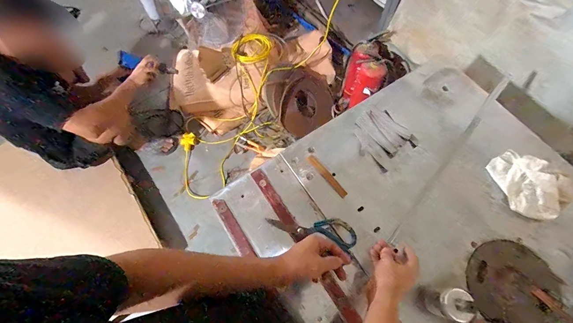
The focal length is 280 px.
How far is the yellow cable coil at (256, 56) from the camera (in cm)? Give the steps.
Endpoints: (231, 48), (271, 48)
Physical size ≈ 23.8 cm
Size in pixels = 271 - 231 = 40 px
Depth = focal length × physical size / size in pixels = 280 × 23.8 / 40 = 166.6 cm
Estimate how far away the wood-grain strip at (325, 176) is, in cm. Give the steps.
Endpoints: (308, 155), (345, 196)
Physical size ≈ 14.2 cm
Size in pixels = √((345 - 308)² + (196 - 155)²) = 55 px
Depth = focal length × physical size / size in pixels = 280 × 14.2 / 55 = 72.3 cm
